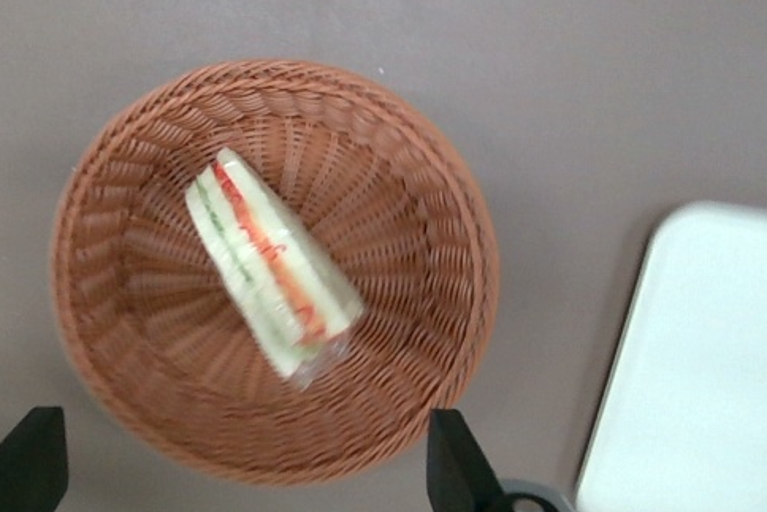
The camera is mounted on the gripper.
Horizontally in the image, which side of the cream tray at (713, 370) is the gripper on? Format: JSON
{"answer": "left"}
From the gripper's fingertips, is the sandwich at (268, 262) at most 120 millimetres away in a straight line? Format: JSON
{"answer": false}
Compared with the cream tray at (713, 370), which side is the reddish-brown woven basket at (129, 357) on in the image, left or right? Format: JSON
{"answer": "left"}
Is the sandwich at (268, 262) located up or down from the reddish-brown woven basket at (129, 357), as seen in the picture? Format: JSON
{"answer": "up"}
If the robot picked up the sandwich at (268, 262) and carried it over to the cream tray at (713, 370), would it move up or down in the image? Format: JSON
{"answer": "down"}
